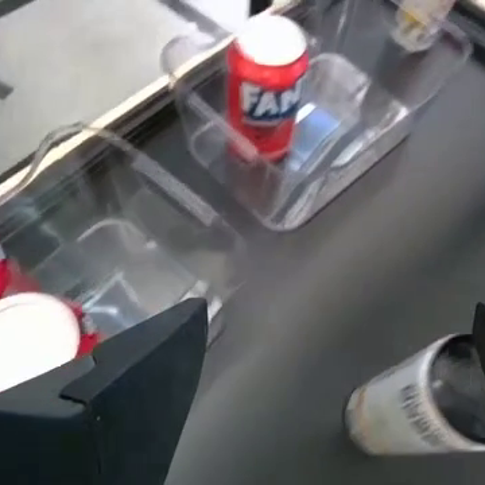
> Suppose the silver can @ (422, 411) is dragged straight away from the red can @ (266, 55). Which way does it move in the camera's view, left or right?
right
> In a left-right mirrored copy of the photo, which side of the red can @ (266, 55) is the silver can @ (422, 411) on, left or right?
left
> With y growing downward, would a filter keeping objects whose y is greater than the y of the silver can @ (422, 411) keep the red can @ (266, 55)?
no
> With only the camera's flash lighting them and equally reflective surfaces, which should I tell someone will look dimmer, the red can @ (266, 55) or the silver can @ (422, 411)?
the red can
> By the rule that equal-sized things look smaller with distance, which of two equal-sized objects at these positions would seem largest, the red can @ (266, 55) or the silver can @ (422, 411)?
the silver can
